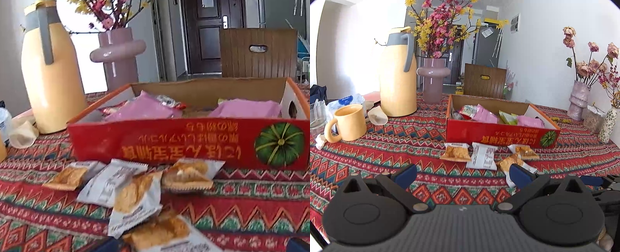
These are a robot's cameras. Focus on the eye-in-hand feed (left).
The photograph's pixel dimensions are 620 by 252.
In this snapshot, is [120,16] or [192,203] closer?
[192,203]

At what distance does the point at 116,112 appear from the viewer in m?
0.357

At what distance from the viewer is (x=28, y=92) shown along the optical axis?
56.4cm

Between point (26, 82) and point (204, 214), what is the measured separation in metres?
0.514

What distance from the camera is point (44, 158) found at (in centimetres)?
44.6

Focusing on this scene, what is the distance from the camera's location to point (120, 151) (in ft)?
1.132

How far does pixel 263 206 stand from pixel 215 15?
16.113 feet

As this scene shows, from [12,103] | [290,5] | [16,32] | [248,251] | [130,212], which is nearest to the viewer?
[248,251]

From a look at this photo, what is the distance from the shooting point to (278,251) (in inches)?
6.81

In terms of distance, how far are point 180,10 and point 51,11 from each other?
4440 millimetres

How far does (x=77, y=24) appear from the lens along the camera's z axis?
294.3cm

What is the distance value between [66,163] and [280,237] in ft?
1.110

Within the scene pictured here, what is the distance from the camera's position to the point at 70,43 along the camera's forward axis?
1.857ft

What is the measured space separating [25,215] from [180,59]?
176.21 inches

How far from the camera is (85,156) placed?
0.372 metres

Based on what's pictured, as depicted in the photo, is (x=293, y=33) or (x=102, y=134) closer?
(x=102, y=134)

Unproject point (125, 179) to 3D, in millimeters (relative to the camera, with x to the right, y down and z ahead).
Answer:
(-35, 61, 298)

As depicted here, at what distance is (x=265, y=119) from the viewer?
10.28 inches

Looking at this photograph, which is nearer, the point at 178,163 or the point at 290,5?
the point at 178,163

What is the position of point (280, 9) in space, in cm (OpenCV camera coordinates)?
(138.8, -147.5, 260.7)

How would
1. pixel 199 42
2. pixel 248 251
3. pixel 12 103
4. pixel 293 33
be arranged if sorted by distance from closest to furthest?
pixel 248 251
pixel 293 33
pixel 12 103
pixel 199 42

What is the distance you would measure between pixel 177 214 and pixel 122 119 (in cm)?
16.3

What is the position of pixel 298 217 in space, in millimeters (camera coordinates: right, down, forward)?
(134, 83, 202)
